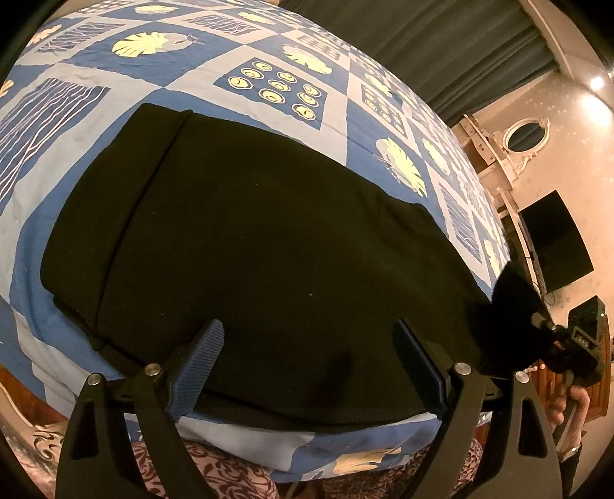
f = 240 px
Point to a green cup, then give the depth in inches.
not visible
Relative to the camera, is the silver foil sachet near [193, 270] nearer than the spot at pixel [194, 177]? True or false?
no silver foil sachet in view
